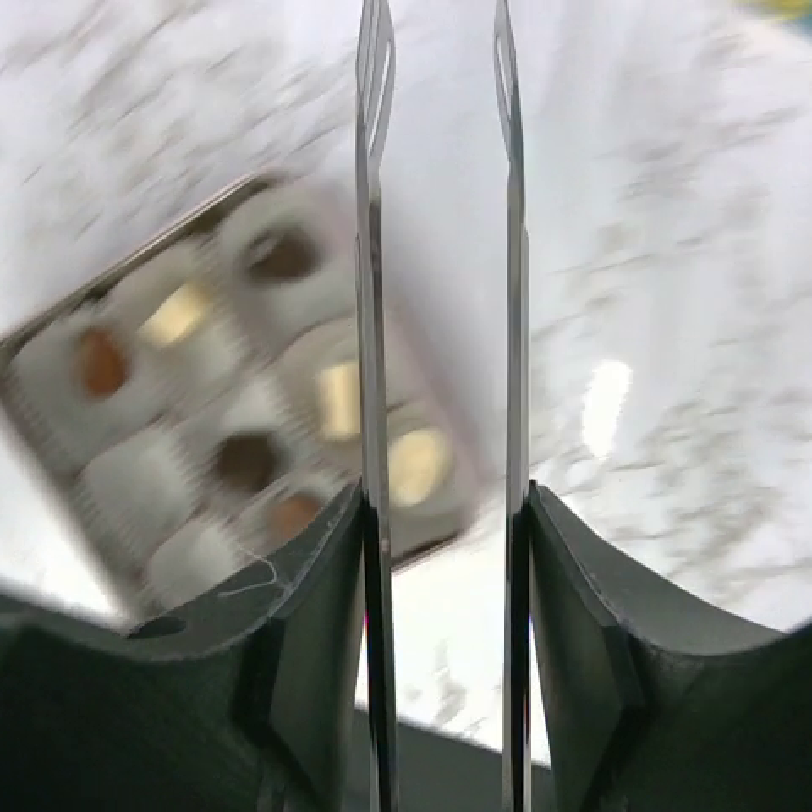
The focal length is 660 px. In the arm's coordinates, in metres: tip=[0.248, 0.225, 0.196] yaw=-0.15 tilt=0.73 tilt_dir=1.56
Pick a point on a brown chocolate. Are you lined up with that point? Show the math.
Brown chocolate: at (102, 359)
Going straight down, the gripper lands at: (493, 394)
Error right in the picture ≈ -0.190 m
Error up in the picture ≈ 0.020 m
Picture right, in the arm's axes = (cos(yaw), sin(yaw)) = (cos(-0.15), sin(-0.15)) = (0.989, -0.149)
Picture up, in the arm's axes = (-sin(yaw), cos(yaw)) = (0.149, 0.989)
Move = error right * picture right + error up * picture up = -0.190 * (0.989, -0.149) + 0.020 * (0.149, 0.989) = (-0.185, 0.048) m
New position = tip + move = (0.248, 0.225) + (-0.185, 0.048) = (0.063, 0.273) m
Length of the move = sqrt((-0.185)^2 + 0.048^2) = 0.191 m
Lined up (within 0.02 m)? 0.191 >= 0.02, so no
